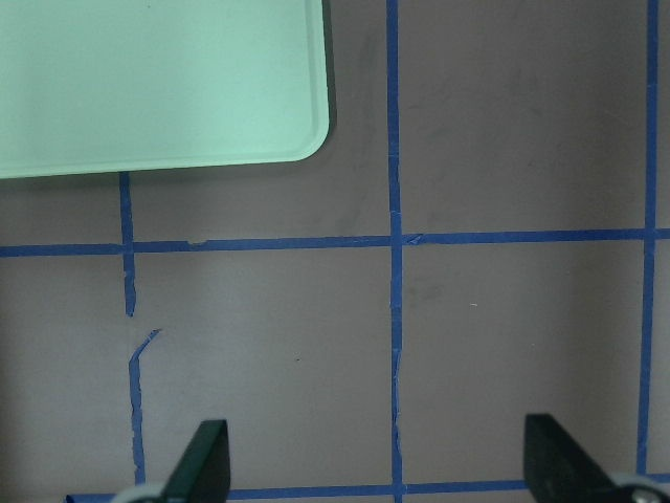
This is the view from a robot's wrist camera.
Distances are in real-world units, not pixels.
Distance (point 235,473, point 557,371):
321 millimeters
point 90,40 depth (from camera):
422 millimeters
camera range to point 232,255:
446 millimeters
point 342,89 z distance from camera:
435 millimeters
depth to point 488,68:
436 millimeters
